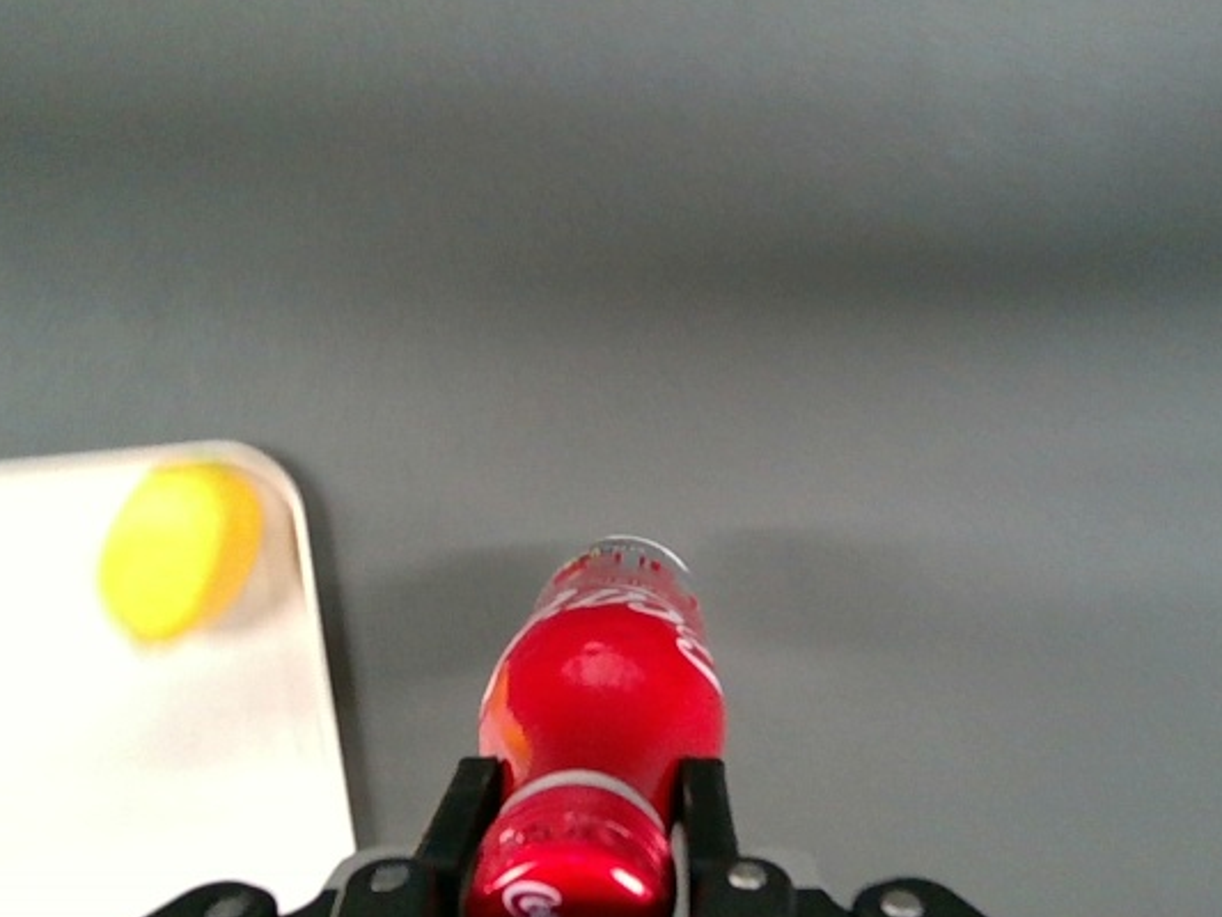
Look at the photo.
If the yellow lemon-like fruit at (182, 542) stays put and the bottle at (606, 686) is nudged so they touch, which way is the bottle at (606, 686) nudged, left or right, as the camera sees it?
left

If the bottle at (606, 686) slid steadily rightward across the picture while the yellow lemon-like fruit at (182, 542) stayed put, would their side-to-side gap shrink at first?
no

